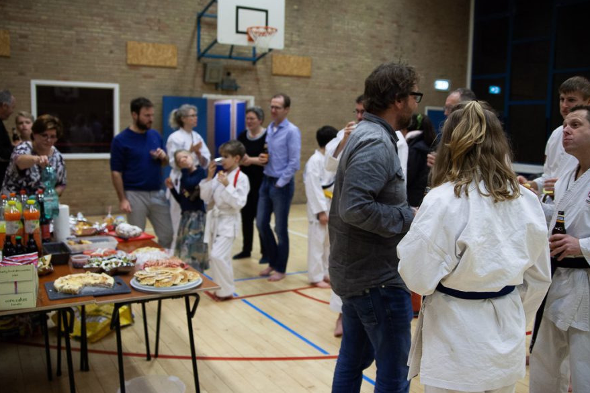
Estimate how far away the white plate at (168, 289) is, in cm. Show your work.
Edge pixels: (130, 284), (201, 283)
Physical size ≈ 35.6 cm
Apparent size = √((201 - 130)² + (284 - 283)²) = 71 px
Focal length ≈ 520 px
Depth = focal length · physical size / apparent size = 520 · 35.6 / 71 = 260.7 cm
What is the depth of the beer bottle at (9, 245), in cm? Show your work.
Edge pixels: (6, 234), (9, 256)
Physical size ≈ 12.1 cm
Apparent size = √((9 - 6)² + (256 - 234)²) = 22 px
Depth = focal length · physical size / apparent size = 520 · 12.1 / 22 = 286.0 cm
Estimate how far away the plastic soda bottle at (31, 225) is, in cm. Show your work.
Edge pixels: (30, 198), (33, 251)
Physical size ≈ 30.4 cm
Apparent size = √((33 - 30)² + (251 - 198)²) = 53 px
Depth = focal length · physical size / apparent size = 520 · 30.4 / 53 = 298.3 cm
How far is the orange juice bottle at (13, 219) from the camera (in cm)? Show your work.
Edge pixels: (10, 200), (14, 244)
Physical size ≈ 24.8 cm
Apparent size = √((14 - 10)² + (244 - 200)²) = 44 px
Depth = focal length · physical size / apparent size = 520 · 24.8 / 44 = 293.1 cm
